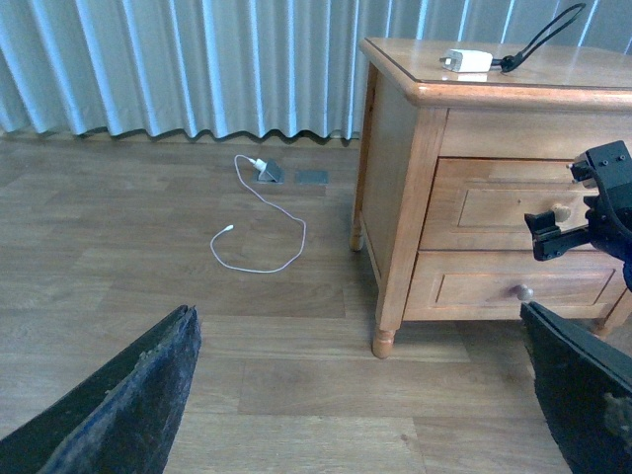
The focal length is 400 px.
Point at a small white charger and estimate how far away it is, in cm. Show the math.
Position in the image: (468, 60)
Edge pixels: (439, 60), (492, 60)
Span in the image = 492 - 439 = 53 px
Physical span ~ 6.7 cm
Distance = focal length * physical span / span in the image = 400 * 6.7 / 53 = 50.6 cm
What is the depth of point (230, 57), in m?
1.570
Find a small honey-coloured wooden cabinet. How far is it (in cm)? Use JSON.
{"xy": [390, 178], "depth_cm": 62.7}
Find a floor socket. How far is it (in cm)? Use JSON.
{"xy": [269, 174], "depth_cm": 144.7}
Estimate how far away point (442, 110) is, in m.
0.472
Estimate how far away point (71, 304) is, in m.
0.871
